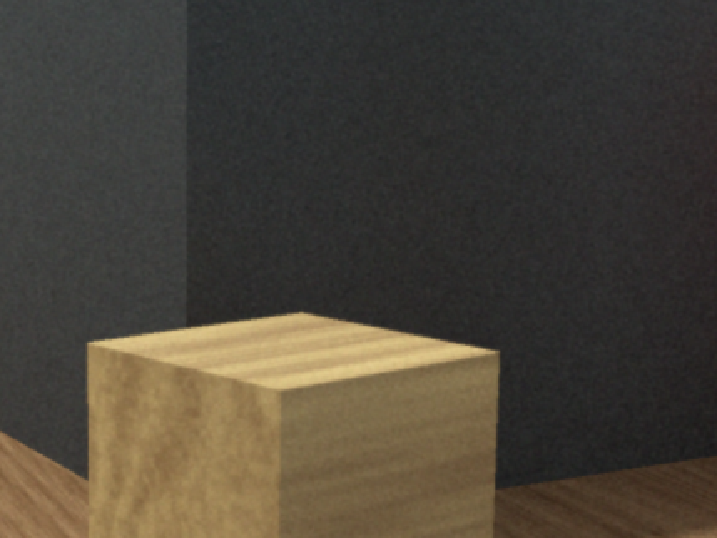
depth check: the block @ x=291, y=497 beyond point x=477, y=161?
no

Range to point x=254, y=523? No need to be exact.
Maybe 294 mm.

Is point x=271, y=273 in front of point x=122, y=450, as seen from the camera?
no

Check which of point x=289, y=373 and point x=386, y=62 is farther from the camera.
I'd go with point x=386, y=62.

Could you check if point x=196, y=313 is closer to the camera than 200 mm?
no

If you stretched a string from point x=477, y=161 straight to the block @ x=291, y=497, how long would it be? No need to be exact.
Straight line: 144 mm.

Measure how far point x=122, y=450 and point x=289, y=373 are from each other. No need to be exact.
Close to 39 mm.

